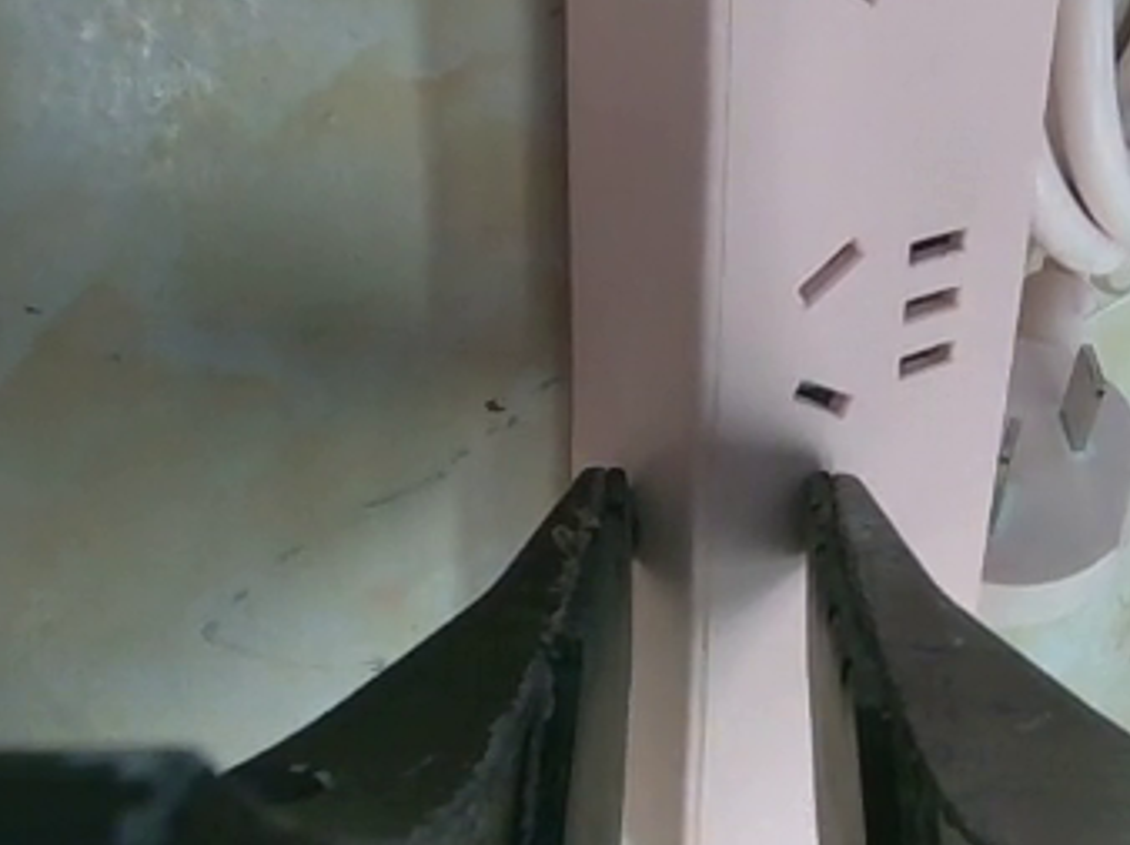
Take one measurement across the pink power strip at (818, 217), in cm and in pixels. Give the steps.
True span ~ 4.6 cm
Edges: (573, 217), (1028, 217)
Span in the image = 1028 - 573 = 455 px
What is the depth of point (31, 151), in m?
0.113
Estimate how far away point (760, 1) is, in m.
0.120
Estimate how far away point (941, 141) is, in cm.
13.8
